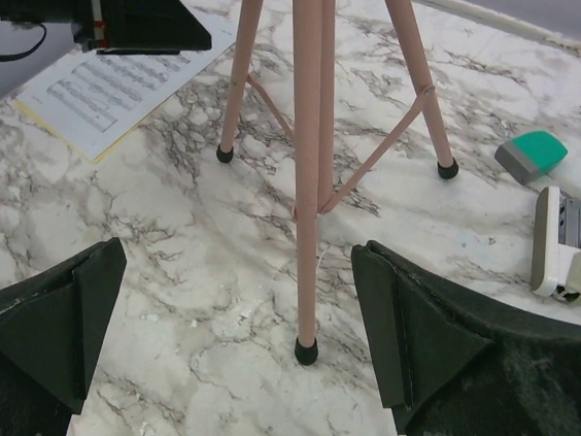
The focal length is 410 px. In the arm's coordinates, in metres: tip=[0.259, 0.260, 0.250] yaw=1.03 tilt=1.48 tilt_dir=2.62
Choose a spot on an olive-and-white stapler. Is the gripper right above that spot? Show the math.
Olive-and-white stapler: at (556, 236)
Going straight down, the gripper lands at: (289, 378)
Offset right in the image ≈ 0.236 m
Offset up in the image ≈ 0.098 m
Image right, in the arm's axes = (cos(yaw), sin(yaw)) = (cos(1.03), sin(1.03)) = (0.515, 0.857)
Image up, in the arm's axes = (-sin(yaw), cos(yaw)) = (-0.857, 0.515)
Move = offset right · image right + offset up · image up = 0.236 · (0.515, 0.857) + 0.098 · (-0.857, 0.515) = (0.038, 0.253) m
New position = tip + move = (0.259, 0.260) + (0.038, 0.253) = (0.297, 0.513) m
Distance to move = √(0.038² + 0.253²) = 0.256 m
Lined up (within 0.02 m)? 0.256 ≥ 0.02, so no
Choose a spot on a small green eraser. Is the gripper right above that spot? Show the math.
Small green eraser: at (532, 154)
Going straight down, the gripper lands at: (289, 378)
Offset right in the image ≈ 0.252 m
Offset up in the image ≈ 0.191 m
Image right, in the arm's axes = (cos(yaw), sin(yaw)) = (cos(1.03), sin(1.03)) = (0.515, 0.857)
Image up, in the arm's axes = (-sin(yaw), cos(yaw)) = (-0.857, 0.515)
Move = offset right · image right + offset up · image up = 0.252 · (0.515, 0.857) + 0.191 · (-0.857, 0.515) = (-0.034, 0.314) m
New position = tip + move = (0.259, 0.260) + (-0.034, 0.314) = (0.225, 0.574) m
Distance to move = √((-0.034)² + 0.314²) = 0.316 m
Lined up (within 0.02 m)? 0.316 ≥ 0.02, so no
